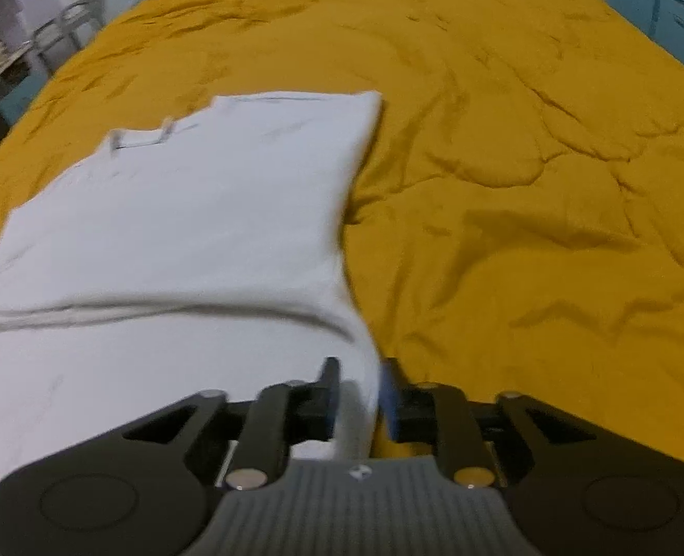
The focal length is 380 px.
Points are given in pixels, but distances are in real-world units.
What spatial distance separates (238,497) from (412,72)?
1.244 ft

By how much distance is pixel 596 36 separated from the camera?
0.361 metres

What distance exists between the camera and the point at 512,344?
0.164 meters

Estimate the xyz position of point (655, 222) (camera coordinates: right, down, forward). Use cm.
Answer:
(19.4, -3.5, 18.2)

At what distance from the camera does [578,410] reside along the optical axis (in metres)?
0.134

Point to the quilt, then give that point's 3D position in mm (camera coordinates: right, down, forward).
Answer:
(548, 186), at (131, -59, 217)

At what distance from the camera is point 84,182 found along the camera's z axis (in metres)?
0.372

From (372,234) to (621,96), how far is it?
28.7 cm

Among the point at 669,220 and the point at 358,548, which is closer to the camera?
the point at 358,548

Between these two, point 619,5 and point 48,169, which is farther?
point 619,5

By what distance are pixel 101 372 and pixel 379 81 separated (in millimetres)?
341

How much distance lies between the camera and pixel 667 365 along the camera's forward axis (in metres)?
0.131

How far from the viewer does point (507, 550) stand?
40 mm

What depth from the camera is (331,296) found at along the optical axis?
19.4 centimetres

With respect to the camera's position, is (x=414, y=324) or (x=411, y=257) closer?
(x=414, y=324)

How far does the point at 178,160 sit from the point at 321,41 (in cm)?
27.0

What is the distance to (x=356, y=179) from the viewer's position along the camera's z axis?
260mm

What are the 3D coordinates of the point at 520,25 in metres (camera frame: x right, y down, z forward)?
(0.232, -0.335, 0.393)
